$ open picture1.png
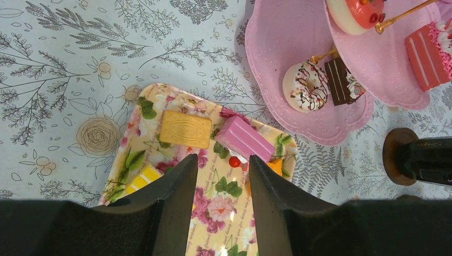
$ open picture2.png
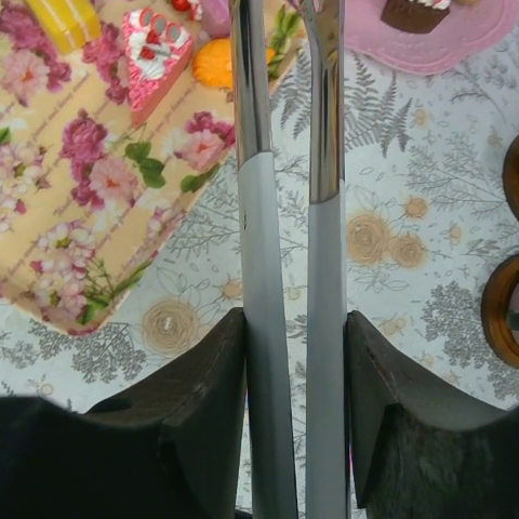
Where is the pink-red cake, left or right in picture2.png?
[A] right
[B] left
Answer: B
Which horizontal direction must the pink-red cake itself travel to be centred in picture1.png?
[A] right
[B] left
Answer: B
